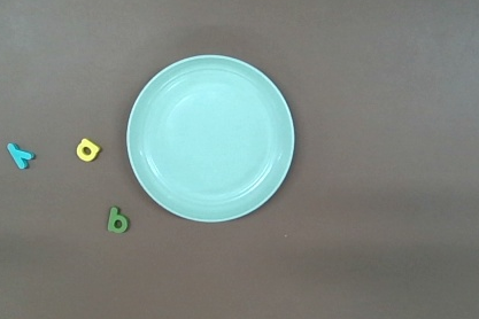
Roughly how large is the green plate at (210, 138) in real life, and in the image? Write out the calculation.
True size ≈ 20.1 cm
Opposite edges: (126, 138), (295, 138)
Size in pixels = 295 − 126 = 169 px
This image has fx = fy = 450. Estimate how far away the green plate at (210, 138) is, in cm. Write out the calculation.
Distance = focal length × true size / size in pixels = 450 × 20.1 / 169 = 53.5 cm
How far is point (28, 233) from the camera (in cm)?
58.2
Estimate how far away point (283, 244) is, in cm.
57.3
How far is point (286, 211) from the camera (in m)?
0.565
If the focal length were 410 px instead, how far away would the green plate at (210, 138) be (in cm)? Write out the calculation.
Distance = focal length × true size / size in pixels = 410 × 20.1 / 169 = 48.8 cm
